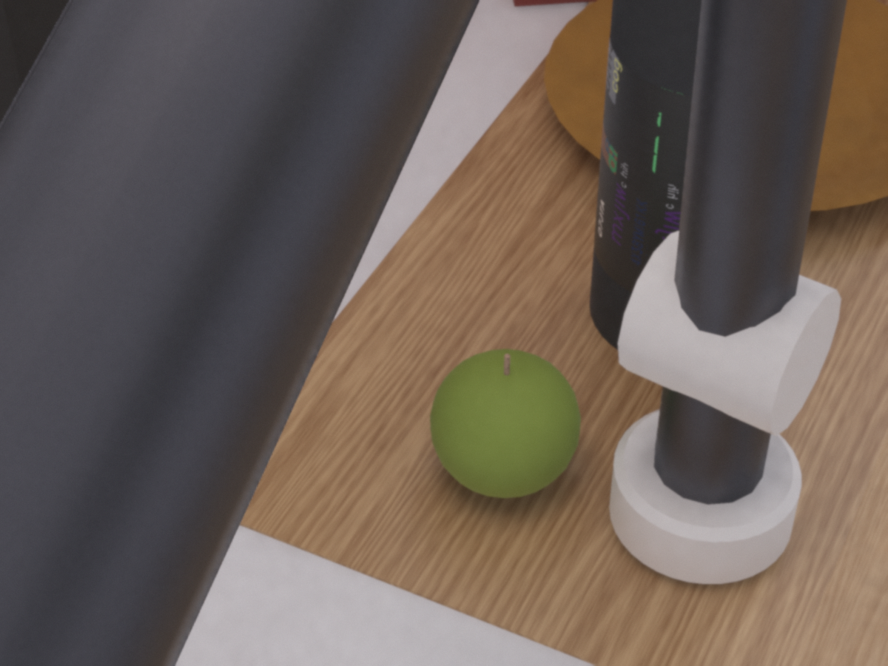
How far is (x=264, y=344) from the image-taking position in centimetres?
17.7

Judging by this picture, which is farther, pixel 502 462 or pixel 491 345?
pixel 491 345

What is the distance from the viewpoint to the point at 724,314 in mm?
582

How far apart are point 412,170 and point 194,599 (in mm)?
711

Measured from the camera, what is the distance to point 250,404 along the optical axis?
17.7 cm

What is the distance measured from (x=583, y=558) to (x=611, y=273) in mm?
142

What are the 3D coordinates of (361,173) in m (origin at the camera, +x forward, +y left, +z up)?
(0.187, 0.010, 0.019)

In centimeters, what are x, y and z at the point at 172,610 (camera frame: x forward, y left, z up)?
(17.2, 2.9, -3.0)

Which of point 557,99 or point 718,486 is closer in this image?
point 718,486

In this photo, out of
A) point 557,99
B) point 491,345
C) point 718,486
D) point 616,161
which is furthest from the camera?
point 557,99

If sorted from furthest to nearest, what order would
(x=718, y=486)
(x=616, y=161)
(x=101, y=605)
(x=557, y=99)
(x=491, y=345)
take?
(x=557, y=99), (x=491, y=345), (x=616, y=161), (x=718, y=486), (x=101, y=605)

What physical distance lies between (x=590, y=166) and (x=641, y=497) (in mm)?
272

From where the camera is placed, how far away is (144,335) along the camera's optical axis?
0.168 meters

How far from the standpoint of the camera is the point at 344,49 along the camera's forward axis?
18.3 cm

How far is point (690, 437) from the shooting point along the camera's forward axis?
632 millimetres

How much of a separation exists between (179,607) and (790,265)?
429mm

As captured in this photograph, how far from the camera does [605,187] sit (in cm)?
72.6

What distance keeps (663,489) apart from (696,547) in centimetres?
2.8

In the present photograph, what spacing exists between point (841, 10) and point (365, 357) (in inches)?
13.08

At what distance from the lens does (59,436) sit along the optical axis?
0.535 ft

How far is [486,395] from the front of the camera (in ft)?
2.190

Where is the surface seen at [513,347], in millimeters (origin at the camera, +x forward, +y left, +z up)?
(773, -34, -7)

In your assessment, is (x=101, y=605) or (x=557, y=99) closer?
(x=101, y=605)
